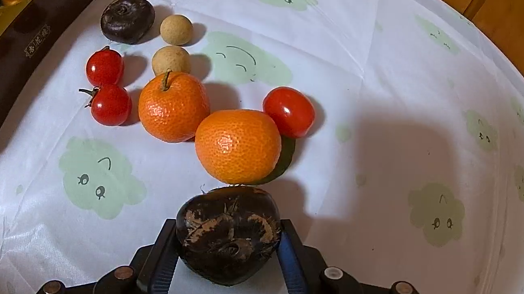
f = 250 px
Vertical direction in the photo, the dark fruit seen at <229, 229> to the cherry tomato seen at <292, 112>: up.
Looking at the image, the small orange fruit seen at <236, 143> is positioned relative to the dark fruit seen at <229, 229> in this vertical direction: up.
